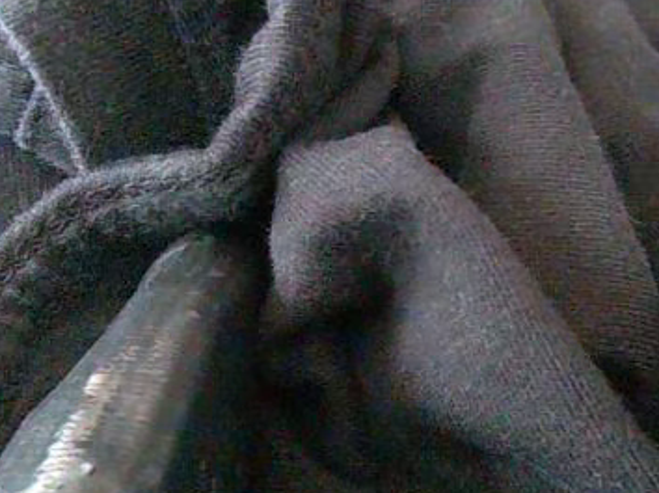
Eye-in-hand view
Let me check the distance from the spot at pixel 378,82 to the spot at pixel 633,309. Give it in mm. Return JSON.
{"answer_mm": 39}
how far the spot at pixel 257,38 from the spot at pixel 423,289
Give it in mm. Return JSON.
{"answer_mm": 34}
Estimate the camera's range to the spot at pixel 194,157. Give it in mm. Return JSON.
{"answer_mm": 81}
Say how far the spot at pixel 369,276 is from the spot at pixel 440,279. Give it in mm. Return JSON.
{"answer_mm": 8}
what depth is the spot at pixel 257,38 at
Give it in mm. Return JSON.
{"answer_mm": 84}
What's the camera's distance to the spot at pixel 440,279 in mm? Return JSON.
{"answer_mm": 73}
